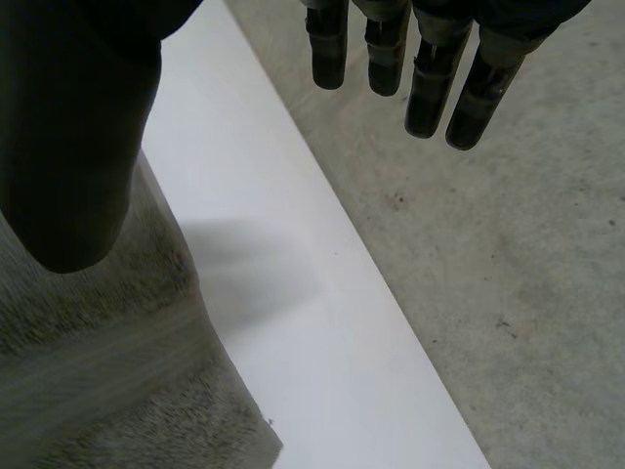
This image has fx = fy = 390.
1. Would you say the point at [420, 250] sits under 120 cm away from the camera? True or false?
True
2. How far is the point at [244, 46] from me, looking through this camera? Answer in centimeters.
Maybe 60.1 cm.
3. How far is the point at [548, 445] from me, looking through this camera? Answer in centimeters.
Close to 46.0 cm.
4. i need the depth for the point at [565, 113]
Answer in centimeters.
Maybe 42.8 cm.
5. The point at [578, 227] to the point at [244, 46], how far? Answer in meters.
Just about 0.524 m.
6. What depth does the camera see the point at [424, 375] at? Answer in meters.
Somewhere near 0.482 m.
